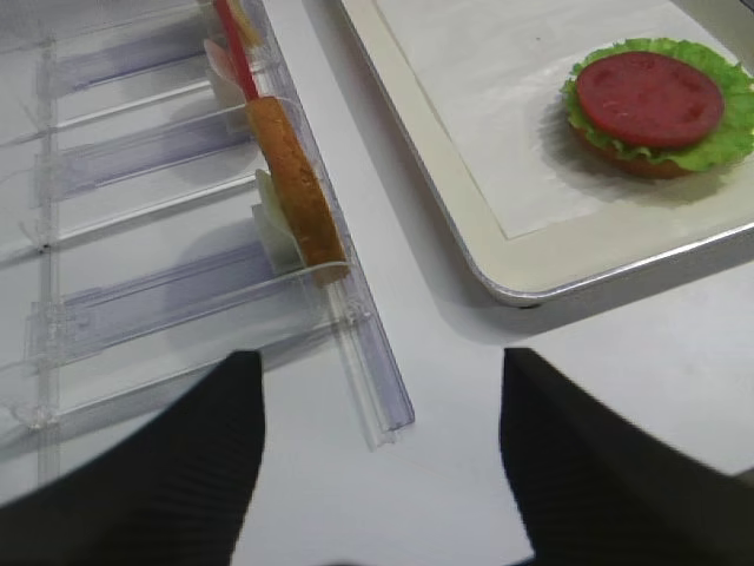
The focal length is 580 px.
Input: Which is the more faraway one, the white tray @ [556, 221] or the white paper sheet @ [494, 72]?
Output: The white paper sheet lies farther out.
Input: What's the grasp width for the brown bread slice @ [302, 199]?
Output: About 0.7 inches, judging by the image.
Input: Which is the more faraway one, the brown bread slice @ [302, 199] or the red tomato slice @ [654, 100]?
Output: The red tomato slice is farther.
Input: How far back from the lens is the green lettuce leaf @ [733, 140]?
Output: Its depth is about 13.0 inches.
